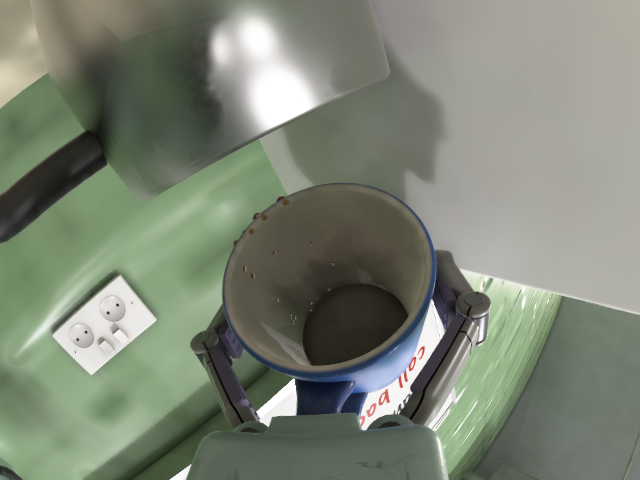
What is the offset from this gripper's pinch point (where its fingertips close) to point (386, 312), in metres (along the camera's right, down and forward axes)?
(0.034, 0.023, 0.049)

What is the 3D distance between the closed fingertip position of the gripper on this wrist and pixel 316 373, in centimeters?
5.0

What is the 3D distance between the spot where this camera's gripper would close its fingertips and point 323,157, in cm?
10.4

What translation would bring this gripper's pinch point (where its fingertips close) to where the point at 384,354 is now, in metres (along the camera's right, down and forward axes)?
(0.012, 0.011, -0.047)

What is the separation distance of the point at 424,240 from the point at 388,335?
91mm

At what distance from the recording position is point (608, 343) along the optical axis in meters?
2.278

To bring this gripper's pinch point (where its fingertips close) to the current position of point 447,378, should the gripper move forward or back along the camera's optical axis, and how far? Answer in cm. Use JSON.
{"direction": "back", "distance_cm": 6.1}

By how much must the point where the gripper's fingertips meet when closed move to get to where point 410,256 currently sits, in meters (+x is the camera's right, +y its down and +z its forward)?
(0.031, -0.015, -0.006)

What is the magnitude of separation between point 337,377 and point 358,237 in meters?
0.080

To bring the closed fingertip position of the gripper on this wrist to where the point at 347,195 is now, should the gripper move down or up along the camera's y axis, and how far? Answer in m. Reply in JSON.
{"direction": "up", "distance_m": 0.041}

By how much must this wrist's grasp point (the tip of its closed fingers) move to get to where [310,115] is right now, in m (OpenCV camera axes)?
(-0.013, -0.102, 0.049)

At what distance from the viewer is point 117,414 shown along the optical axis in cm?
33.8

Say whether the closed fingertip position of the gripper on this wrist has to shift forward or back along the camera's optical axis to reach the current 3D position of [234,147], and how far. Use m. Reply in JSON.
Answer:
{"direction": "back", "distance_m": 0.073}

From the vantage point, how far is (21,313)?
24.5 cm

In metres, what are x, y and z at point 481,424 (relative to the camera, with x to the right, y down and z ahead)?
(1.168, 1.334, 1.610)

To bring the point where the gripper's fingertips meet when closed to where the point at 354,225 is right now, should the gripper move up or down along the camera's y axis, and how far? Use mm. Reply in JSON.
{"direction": "up", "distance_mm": 29}

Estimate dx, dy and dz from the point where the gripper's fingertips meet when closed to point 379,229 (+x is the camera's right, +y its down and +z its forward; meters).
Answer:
(0.020, -0.027, 0.006)

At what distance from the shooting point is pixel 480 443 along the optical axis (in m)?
1.846

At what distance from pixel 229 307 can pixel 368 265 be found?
0.091m

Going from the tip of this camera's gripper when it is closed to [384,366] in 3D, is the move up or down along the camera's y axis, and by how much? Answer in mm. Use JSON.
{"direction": "down", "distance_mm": 21}
